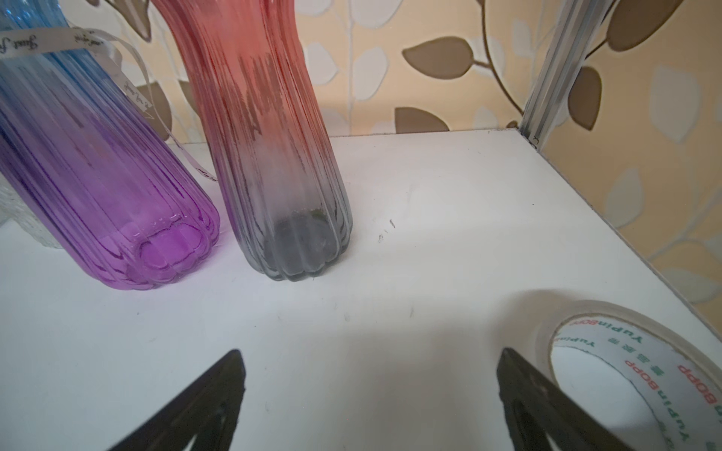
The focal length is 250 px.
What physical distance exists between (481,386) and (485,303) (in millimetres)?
60

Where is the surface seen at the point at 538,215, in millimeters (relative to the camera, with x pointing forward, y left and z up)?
(274, -189, 7)

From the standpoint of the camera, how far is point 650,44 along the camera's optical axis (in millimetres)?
274

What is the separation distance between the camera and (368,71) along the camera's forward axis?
0.388 metres

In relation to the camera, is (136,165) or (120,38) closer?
(136,165)

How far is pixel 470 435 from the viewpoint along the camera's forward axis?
14.8cm

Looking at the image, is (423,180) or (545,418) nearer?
(545,418)

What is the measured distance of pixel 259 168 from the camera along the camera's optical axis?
16.7 centimetres

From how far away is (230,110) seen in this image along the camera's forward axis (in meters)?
0.147

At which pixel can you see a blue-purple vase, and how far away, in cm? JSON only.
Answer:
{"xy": [117, 176], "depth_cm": 17.4}

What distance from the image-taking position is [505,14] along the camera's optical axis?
13.78 inches

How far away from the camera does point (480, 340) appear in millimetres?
186

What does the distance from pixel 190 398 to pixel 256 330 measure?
5.29 inches

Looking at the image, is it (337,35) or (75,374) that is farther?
(337,35)

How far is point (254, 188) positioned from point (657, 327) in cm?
25.7

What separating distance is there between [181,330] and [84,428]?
0.214 feet

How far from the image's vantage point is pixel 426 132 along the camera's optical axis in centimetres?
44.8

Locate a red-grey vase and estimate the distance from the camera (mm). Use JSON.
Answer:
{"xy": [273, 156], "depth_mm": 165}

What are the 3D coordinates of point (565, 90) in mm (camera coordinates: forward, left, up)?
(385, -306, 187)
